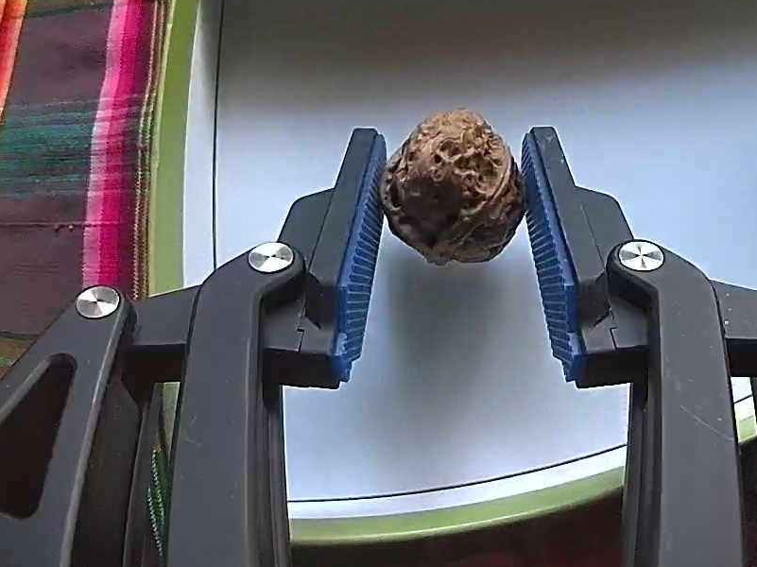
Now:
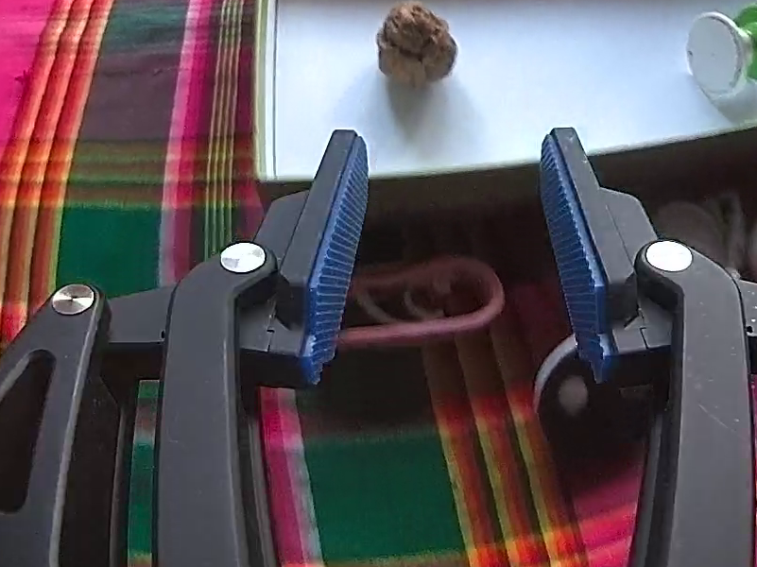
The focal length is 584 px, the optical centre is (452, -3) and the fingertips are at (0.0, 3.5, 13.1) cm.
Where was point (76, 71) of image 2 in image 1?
out of view
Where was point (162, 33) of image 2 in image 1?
[61, 160]
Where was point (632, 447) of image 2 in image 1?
out of view
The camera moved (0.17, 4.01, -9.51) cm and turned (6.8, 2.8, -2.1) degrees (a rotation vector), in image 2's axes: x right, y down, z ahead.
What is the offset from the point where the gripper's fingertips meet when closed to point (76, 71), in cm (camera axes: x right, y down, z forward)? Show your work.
Match in image 1: out of view, so can't triangulate
Estimated depth ≈ 19.1 cm
Right of the camera ≈ -14.6 cm
Down from the camera ≈ 2.9 cm
Offset = (right, down, depth) − fingertips = (-14.6, 2.9, 19.1) − (0.0, 3.5, 13.1) = (-14.6, -0.6, 6.0) cm
If I closed now, would that point be between the fingertips? no
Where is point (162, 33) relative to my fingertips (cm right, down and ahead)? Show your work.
Match in image 1: (61, 160)
Lens distortion: too large to triangulate
Estimated depth ≈ 21.2 cm
Right of the camera ≈ -11.5 cm
Down from the camera ≈ 1.4 cm
Offset = (right, down, depth) − fingertips = (-11.5, 1.4, 21.2) − (0.0, 3.5, 13.1) = (-11.5, -2.1, 8.1) cm
If I closed now, would that point be between the fingertips? no
